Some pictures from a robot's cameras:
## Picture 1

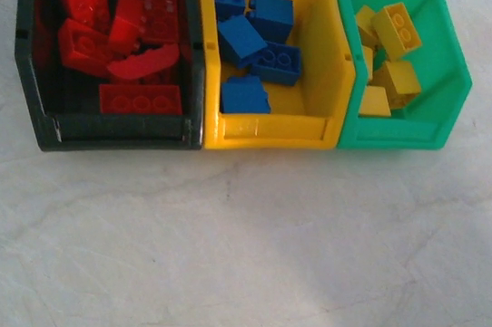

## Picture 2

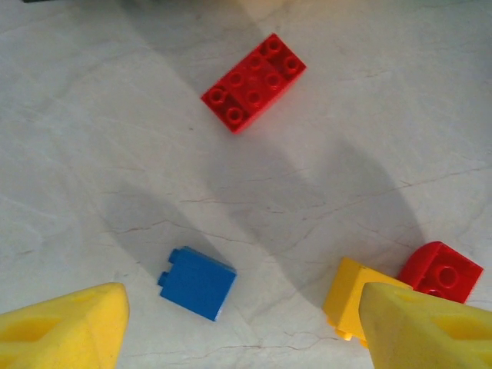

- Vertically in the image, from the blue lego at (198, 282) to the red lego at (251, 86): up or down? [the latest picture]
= up
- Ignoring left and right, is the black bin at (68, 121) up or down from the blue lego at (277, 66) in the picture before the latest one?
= down
